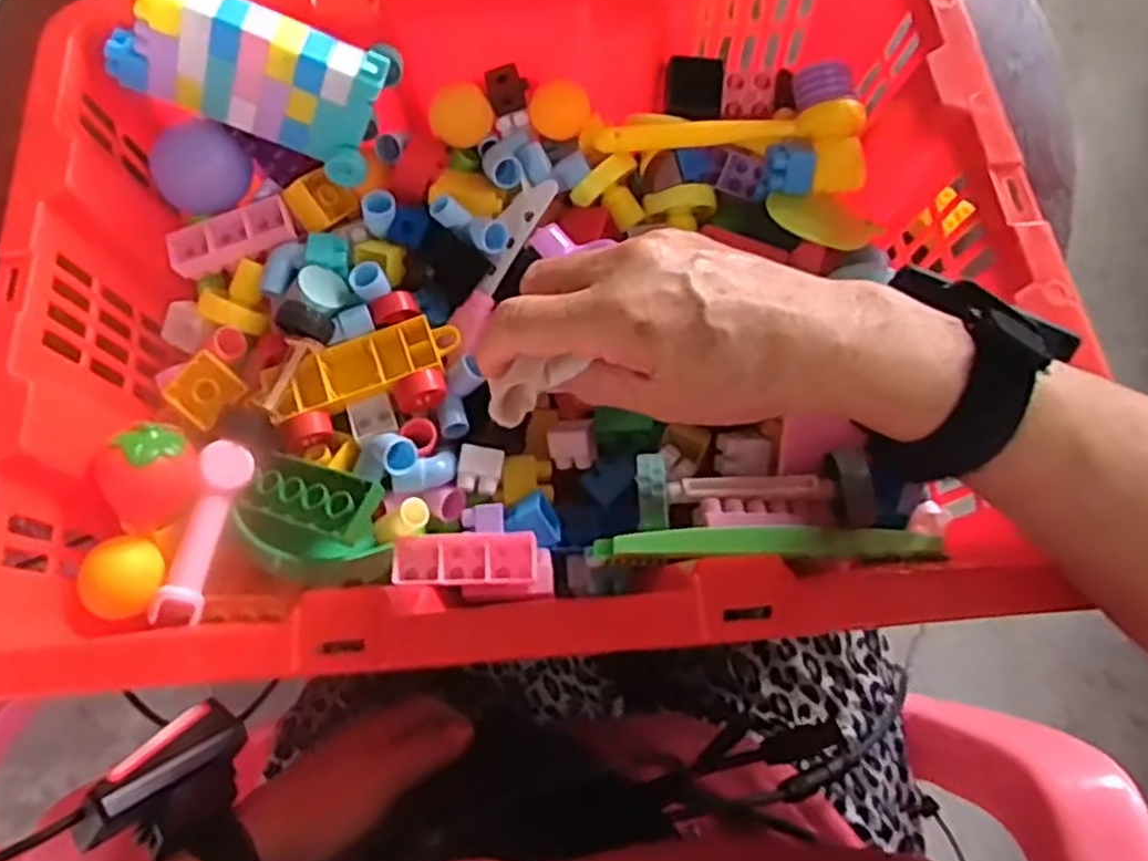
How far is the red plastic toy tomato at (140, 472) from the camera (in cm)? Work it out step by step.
Edge pixels: (102, 499), (198, 452)
Real span ≈ 5.0 cm
Span in pixels = √((198 - 102)² + (499 - 452)²) = 107 px
Focal length ≈ 810 px
Distance from the camera = focal length × real span / span in pixels = 810 × 5.0 / 107 = 37.9 cm
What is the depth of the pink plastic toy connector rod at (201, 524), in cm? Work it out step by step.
Edge pixels: (234, 441), (173, 626)
Real span ≈ 9.3 cm
Span in pixels = √((234 - 173)² + (626 - 441)²) = 195 px
Distance from the camera = focal length × real span / span in pixels = 810 × 9.3 / 195 = 38.6 cm
